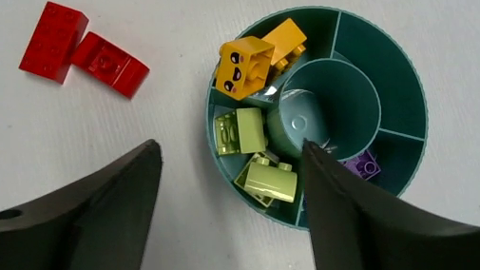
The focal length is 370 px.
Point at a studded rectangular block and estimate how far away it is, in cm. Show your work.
Position in the image: (61, 26)
Edge pixels: (40, 75), (68, 7)
Size in the image = √((68 − 40)² + (75 − 7)²) = 74 px
Actual size ≈ 6.3 cm
Distance = focal length × actual size / size in the image = 370 × 6.3 / 74 = 31.5 cm
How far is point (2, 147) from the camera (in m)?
0.316
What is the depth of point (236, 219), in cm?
32.3
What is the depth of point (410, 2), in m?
0.363
